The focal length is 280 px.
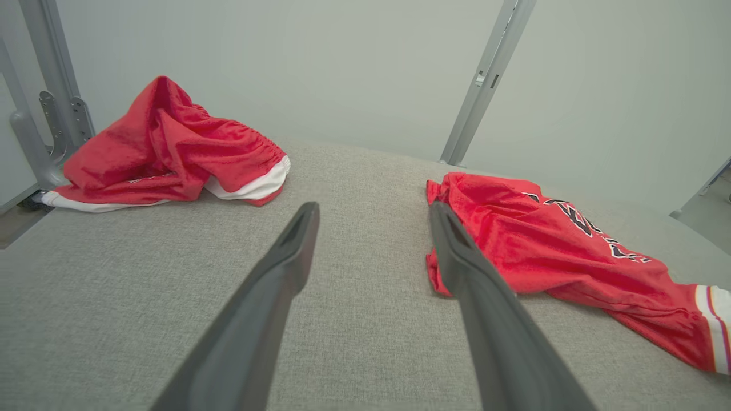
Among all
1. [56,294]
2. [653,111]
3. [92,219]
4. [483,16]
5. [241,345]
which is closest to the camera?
[241,345]

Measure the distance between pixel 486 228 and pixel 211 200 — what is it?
288 mm

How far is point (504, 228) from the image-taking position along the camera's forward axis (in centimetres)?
28.9

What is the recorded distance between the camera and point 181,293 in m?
0.206

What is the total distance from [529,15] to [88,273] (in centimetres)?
87.8

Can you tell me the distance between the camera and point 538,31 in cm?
65.3

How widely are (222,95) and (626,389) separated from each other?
85.5cm

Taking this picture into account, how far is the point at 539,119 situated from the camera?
0.776 meters

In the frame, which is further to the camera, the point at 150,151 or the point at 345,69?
the point at 345,69

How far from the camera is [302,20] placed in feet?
2.005

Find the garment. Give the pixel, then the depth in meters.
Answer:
[531, 246], 0.277 meters

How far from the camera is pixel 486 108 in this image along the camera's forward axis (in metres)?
0.755

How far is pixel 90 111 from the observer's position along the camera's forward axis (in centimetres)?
69.0

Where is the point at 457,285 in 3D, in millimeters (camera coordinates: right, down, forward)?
(26, 25, 79)

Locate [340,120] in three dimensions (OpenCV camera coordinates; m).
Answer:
(-0.066, -0.204, 0.746)

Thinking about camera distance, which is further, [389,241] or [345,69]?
[345,69]

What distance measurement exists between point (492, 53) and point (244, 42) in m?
0.589

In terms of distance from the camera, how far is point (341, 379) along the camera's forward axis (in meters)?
0.186
